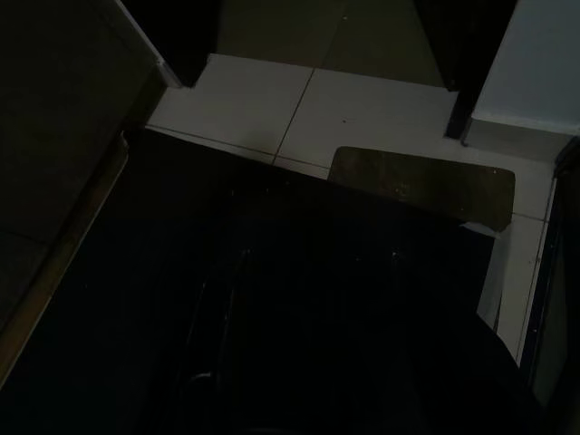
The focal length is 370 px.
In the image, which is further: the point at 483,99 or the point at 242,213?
the point at 242,213

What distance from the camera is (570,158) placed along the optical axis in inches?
26.27

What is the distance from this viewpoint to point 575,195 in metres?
0.660

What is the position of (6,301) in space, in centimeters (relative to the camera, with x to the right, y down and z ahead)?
(-58.8, 19.0, 74.9)

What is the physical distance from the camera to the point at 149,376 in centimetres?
73.1

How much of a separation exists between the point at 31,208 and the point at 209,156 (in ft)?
1.281

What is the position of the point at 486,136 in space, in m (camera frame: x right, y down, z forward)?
(0.389, -0.146, 0.728)

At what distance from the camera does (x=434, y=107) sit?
32.90 inches

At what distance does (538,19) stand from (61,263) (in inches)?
40.64

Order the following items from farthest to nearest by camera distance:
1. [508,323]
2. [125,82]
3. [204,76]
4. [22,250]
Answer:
[204,76]
[125,82]
[22,250]
[508,323]

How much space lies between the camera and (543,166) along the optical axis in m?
0.730

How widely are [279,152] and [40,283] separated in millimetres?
626

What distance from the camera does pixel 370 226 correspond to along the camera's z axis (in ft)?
2.467

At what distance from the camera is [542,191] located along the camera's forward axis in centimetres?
71.5

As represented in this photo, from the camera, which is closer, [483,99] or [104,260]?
[483,99]

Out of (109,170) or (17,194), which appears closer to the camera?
(17,194)

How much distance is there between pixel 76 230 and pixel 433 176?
83.3 cm

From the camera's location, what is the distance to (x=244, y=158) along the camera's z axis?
88.4 cm

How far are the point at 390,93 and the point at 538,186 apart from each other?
1.239ft

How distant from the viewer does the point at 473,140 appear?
755mm

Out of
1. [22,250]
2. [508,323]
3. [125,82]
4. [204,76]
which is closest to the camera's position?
[508,323]

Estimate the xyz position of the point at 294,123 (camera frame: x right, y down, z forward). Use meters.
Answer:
(0.007, -0.211, 0.900)

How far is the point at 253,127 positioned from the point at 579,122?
0.658 metres
